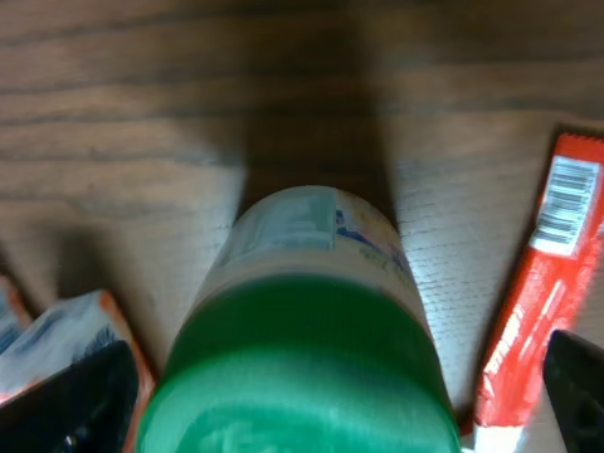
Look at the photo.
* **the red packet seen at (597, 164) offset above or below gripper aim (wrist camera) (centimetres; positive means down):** -3.3
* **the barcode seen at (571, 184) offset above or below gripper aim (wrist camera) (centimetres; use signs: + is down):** -2.7
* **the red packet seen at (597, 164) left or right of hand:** right
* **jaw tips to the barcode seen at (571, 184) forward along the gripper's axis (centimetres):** 5.8
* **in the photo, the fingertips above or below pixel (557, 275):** below
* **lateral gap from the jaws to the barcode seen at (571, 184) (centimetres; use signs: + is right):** 8.0
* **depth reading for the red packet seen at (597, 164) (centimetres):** 13.5
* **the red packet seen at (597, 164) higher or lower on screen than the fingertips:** higher
